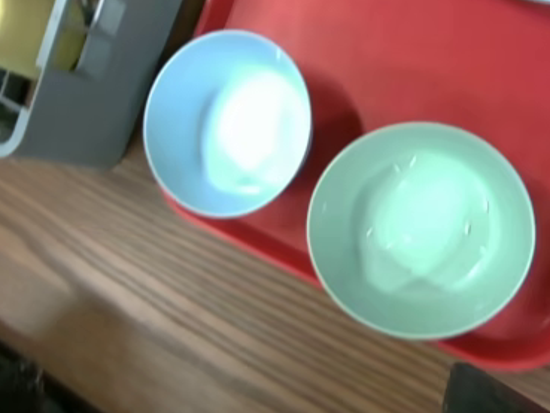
Query: From where this photo was taken, how far away is the bowl at pixel [421, 219]? Measure in centimeters.
Result: 30.5 centimetres
Query: Is the bowl at pixel [421, 219] more than 6 centimetres in width? Answer yes or no.
Result: Yes
